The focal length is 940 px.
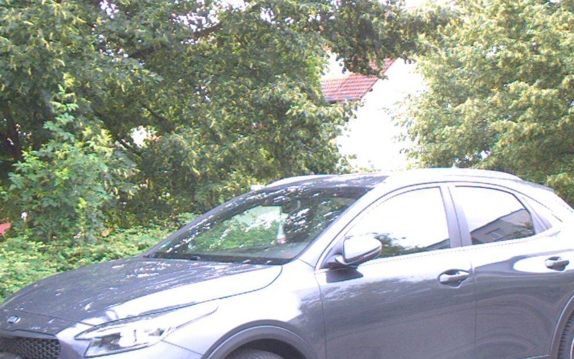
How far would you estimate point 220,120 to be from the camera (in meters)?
9.72

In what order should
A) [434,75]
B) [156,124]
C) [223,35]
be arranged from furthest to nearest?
[434,75] → [156,124] → [223,35]

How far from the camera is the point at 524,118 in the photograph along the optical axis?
55.9 feet

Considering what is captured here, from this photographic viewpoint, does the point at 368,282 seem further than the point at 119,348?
Yes

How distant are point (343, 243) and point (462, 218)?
971 mm

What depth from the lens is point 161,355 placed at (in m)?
4.06

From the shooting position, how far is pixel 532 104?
54.6 feet

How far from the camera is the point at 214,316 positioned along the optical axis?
421cm

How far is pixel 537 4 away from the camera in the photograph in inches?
668

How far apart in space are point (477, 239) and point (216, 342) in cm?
193

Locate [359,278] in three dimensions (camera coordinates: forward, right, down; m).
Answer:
(4.84, 0.37, 0.48)

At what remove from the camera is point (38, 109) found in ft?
30.7

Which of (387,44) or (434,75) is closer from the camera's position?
(387,44)

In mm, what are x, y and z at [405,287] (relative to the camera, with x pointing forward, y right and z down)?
(4941, 608, 534)

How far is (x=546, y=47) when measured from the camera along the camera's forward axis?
647 inches

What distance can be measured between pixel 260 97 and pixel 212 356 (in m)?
5.63

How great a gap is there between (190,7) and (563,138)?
9.72 m

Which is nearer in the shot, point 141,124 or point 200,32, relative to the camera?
point 200,32

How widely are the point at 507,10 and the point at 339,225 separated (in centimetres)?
1314

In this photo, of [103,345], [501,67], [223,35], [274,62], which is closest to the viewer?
[103,345]

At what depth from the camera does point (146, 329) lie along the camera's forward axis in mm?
4215

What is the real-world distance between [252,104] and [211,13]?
2176 millimetres

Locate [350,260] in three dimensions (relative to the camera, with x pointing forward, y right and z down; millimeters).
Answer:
(4590, 304, 372)
